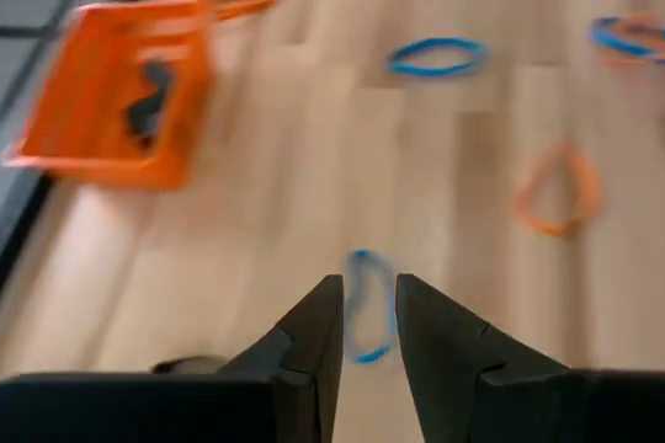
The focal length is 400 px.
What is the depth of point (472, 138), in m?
0.30
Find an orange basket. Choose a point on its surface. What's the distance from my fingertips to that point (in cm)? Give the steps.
Where the fingertips would meet: at (374, 294), depth: about 11.0 cm
Orange basket: at (81, 143), depth: about 32.1 cm
Ahead = object depth - fingertip depth = 32.1 - 11.0 = 21.1 cm
Right of the fingertips: about -21.8 cm
Down from the fingertips: about -8.5 cm
Straight-line distance = sqrt(ahead^2 + right^2 + down^2) = sqrt(21.1^2 + (-21.8)^2 + (-8.5)^2) = 31.5 cm
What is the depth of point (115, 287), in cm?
28.8
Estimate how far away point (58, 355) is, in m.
0.27
